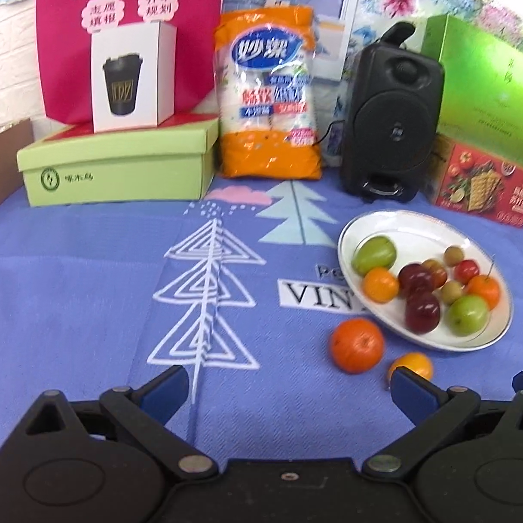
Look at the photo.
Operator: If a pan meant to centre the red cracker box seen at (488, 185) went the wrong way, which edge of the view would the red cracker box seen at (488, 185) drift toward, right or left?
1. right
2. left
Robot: 1
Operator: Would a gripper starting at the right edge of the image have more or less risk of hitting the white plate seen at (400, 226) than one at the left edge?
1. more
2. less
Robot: 1
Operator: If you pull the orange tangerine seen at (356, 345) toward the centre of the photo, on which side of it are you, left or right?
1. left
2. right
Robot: 1
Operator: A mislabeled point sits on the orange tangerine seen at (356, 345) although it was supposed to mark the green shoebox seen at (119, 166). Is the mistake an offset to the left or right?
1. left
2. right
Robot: 2
